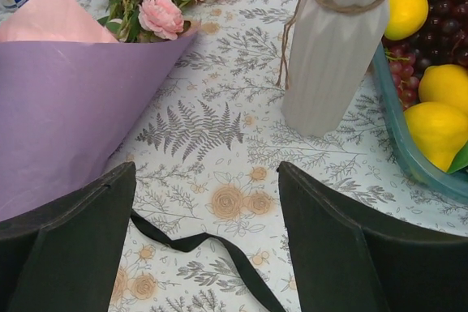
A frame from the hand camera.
What direction, left or right, puts the gripper in line with the thin brown twine?
For the thin brown twine, it's right.
Does the TCP fall short of the thin brown twine after 0.06 m along its heading? Reply YES or NO.
YES
